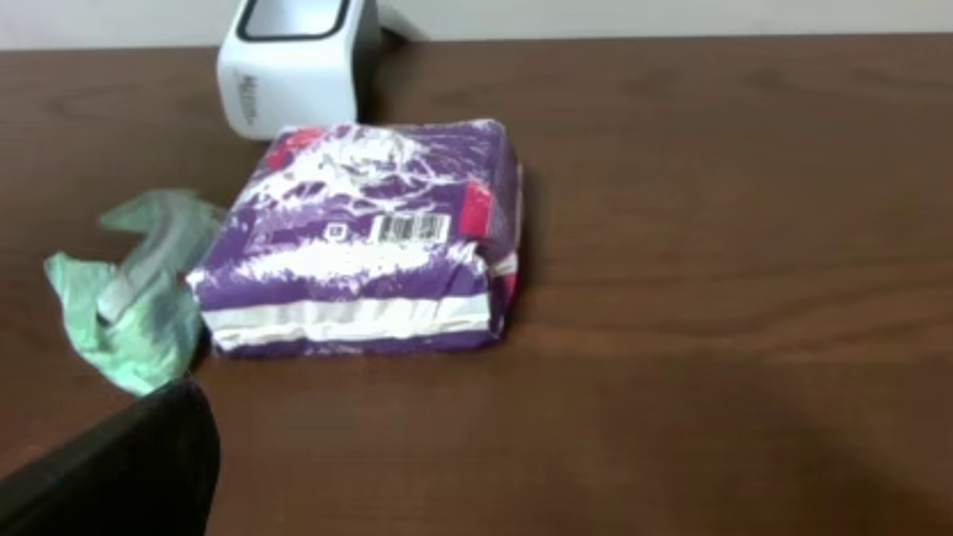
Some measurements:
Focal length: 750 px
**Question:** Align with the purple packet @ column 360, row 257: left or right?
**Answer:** left

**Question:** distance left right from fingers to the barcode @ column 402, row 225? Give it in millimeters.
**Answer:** left: 72

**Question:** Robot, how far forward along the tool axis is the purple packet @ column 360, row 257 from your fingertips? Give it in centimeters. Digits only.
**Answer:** 18.6

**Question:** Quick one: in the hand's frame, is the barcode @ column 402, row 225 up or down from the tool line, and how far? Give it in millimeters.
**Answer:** down: 83

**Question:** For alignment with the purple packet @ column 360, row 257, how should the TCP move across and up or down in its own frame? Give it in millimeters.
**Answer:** left: 86, down: 90

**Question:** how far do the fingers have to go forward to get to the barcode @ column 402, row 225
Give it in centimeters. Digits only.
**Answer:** 20.1

